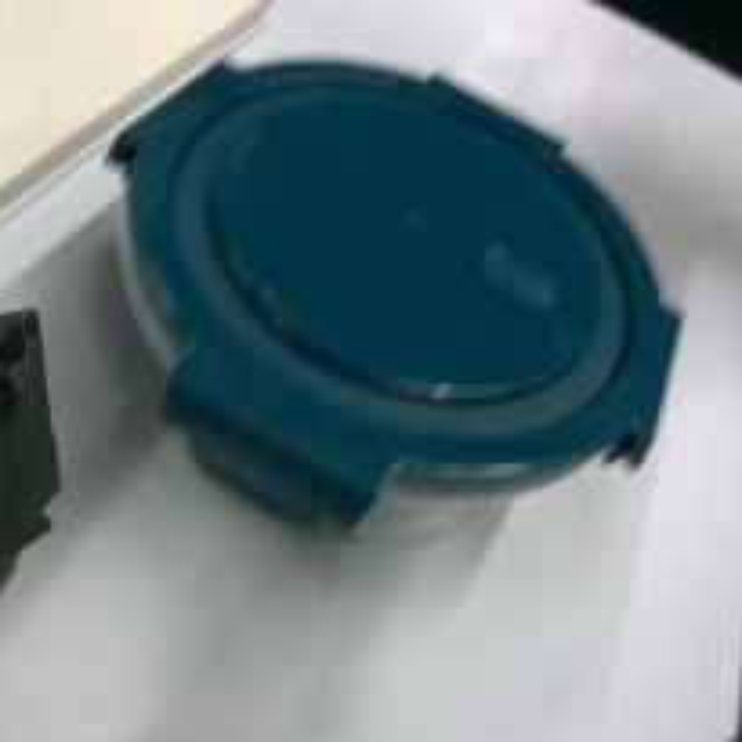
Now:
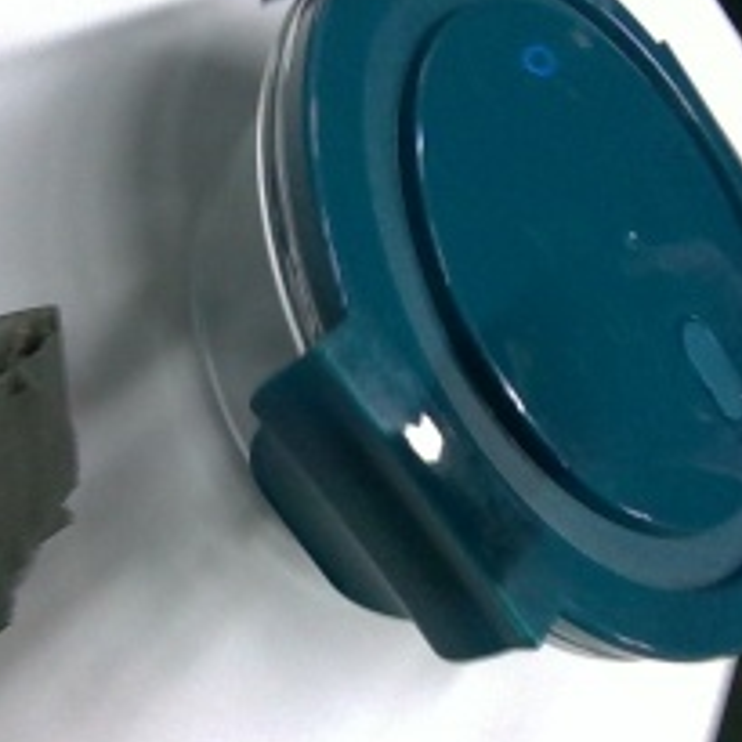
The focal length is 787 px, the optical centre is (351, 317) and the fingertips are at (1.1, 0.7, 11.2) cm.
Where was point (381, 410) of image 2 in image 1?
[224, 390]
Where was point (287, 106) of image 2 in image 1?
[135, 239]
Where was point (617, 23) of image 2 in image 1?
[381, 84]
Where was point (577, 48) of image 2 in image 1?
[347, 113]
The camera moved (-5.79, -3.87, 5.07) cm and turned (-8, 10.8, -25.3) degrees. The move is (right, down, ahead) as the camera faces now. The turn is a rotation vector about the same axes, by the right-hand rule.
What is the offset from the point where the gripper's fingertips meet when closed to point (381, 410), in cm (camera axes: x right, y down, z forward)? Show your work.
Match in image 1: (224, 390)
Lens distortion: small
Corrected for the turn = (224, 390) rotated by (8, -10.8, 25.3) degrees = (73, 186)
Parallax in x = 73 - 381 = -308 px
Pixels from centre = 73 - 351 = -278 px
Depth = (focal length * move right - pixels from centre * move ahead) / parallax = (787 * (-5.79) - (-278) * 5.07) / (-308) = (-4556.73 - (-1409.46)) / (-308) = -3147.27 / (-308) = 10.2 cm
Right of the camera = (x - centre x) * depth / focal length = (381 - 351) * 10.2 / 787 = 0.4 cm
Down from the camera = (y - centre y) * depth / focal length = (410 - 317) * 10.2 / 787 = 1.2 cm
Offset = (right, down, depth) - fingertips = (0.4, 1.2, 10.2) - (1.1, 0.7, 11.2) = (-0.7, 0.5, -1.0) cm
Between the fingers? yes
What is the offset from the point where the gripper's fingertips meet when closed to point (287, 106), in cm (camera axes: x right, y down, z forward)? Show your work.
Match in image 1: (135, 239)
Lens distortion: small
Corrected for the turn = (135, 239) rotated by (8, -10.8, 25.3) degrees = (46, -10)
Parallax in x = 46 - 287 = -241 px
Pixels from centre = 46 - 351 = -305 px
Depth = (focal length * move right - pixels from centre * move ahead) / parallax = (787 * (-5.79) - (-305) * 5.07) / (-241) = (-4556.73 - (-1546.35)) / (-241) = -3010.38 / (-241) = 12.5 cm
Right of the camera = (x - centre x) * depth / focal length = (287 - 351) * 12.5 / 787 = -1.0 cm
Down from the camera = (y - centre y) * depth / focal length = (106 - 317) * 12.5 / 787 = -3.4 cm
Offset = (right, down, depth) - fingertips = (-1.0, -3.4, 12.5) - (1.1, 0.7, 11.2) = (-2.1, -4.1, 1.3) cm
Between the fingers? no
